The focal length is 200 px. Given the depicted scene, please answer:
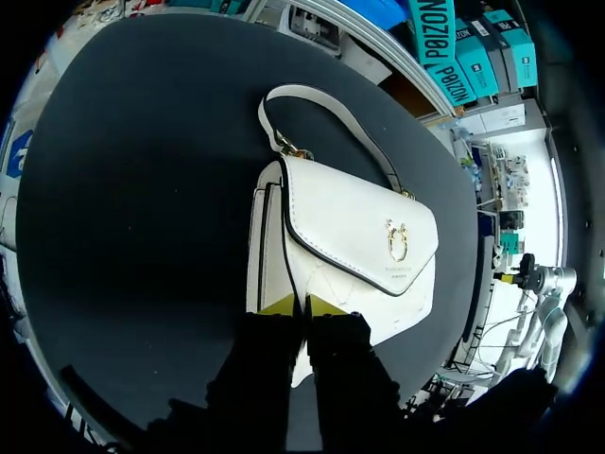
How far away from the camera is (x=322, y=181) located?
0.117m

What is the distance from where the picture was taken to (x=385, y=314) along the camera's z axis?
0.484ft

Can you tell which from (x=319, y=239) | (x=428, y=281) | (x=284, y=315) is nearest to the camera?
(x=284, y=315)

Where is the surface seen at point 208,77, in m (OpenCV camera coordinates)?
(-0.081, -0.129, 0.124)

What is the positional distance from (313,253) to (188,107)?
14.3cm

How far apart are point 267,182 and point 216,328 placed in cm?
11.4

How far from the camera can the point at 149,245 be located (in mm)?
105

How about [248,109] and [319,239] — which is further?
[248,109]

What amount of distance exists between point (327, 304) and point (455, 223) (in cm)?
47.7

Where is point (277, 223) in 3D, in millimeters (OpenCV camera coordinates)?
(-14, -1, 112)

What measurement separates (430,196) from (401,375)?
1.146ft

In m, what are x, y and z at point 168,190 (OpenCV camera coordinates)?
(-0.091, -0.024, 0.114)

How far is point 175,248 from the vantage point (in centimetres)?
11.5

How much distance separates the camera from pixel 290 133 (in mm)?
164

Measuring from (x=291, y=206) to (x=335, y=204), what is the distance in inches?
1.16

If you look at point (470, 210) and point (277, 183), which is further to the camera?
point (470, 210)

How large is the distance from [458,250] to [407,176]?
1.100 feet

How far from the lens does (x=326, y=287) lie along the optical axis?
0.377 feet

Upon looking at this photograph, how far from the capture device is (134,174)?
99mm

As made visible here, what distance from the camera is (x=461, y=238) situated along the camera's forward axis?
1.426 feet

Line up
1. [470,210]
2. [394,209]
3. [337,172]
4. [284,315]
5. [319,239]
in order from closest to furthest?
[284,315] < [319,239] < [337,172] < [394,209] < [470,210]

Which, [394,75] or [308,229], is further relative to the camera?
[394,75]

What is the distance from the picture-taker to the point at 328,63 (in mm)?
196
